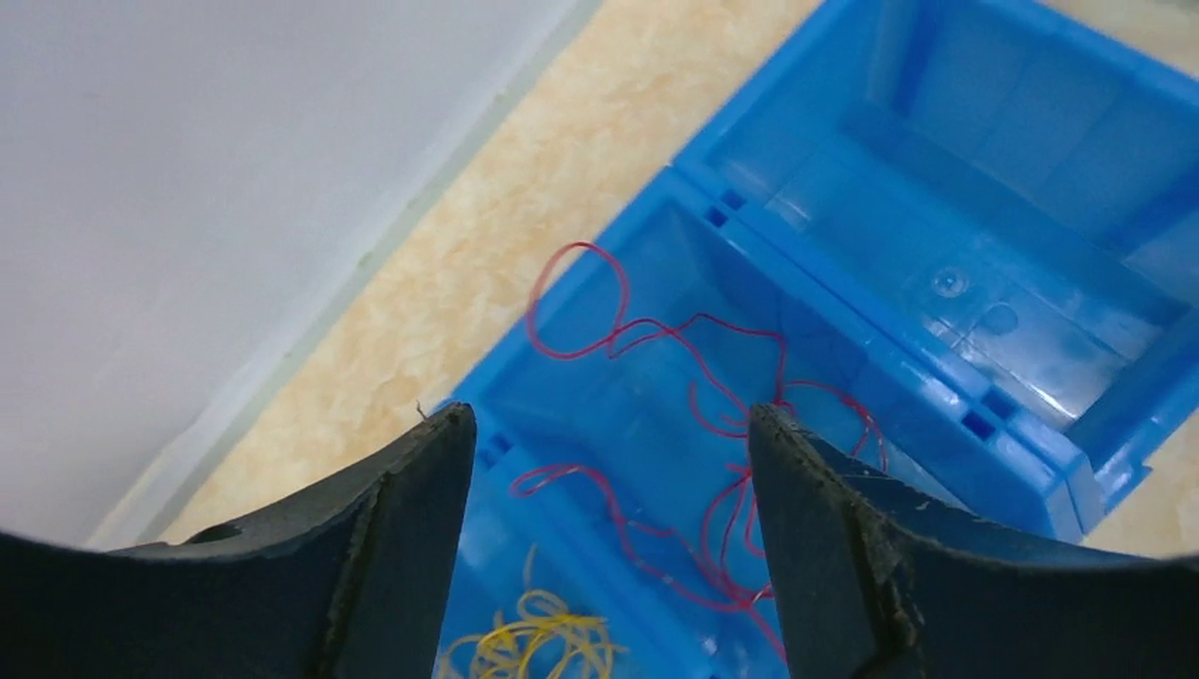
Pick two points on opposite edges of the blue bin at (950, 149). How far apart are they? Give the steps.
Real size ≈ 15.0 cm
Edges: (891, 338), (1143, 55)
Size in the image = √((1143 - 891)² + (338 - 55)²) = 379 px
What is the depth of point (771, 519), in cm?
12.9
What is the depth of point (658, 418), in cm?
37.2
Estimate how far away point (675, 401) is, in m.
0.371
